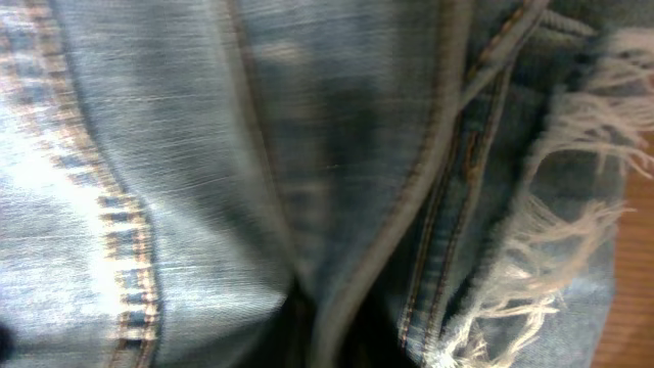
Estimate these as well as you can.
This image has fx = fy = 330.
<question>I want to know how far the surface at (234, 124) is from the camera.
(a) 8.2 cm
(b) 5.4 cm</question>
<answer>a</answer>
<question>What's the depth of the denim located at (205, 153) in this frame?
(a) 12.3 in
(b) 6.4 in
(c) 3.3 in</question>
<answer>c</answer>
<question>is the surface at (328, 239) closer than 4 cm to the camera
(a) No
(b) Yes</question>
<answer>a</answer>
